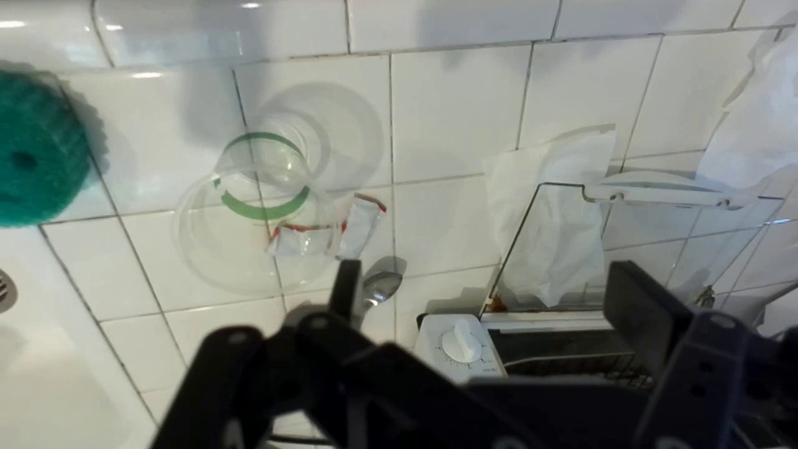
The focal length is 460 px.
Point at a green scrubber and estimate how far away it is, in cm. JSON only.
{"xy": [37, 149], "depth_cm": 28.6}
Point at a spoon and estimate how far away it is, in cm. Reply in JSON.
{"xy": [381, 287], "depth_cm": 43.4}
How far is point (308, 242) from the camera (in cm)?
40.4
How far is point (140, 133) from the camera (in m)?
0.331
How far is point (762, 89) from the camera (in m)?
0.381
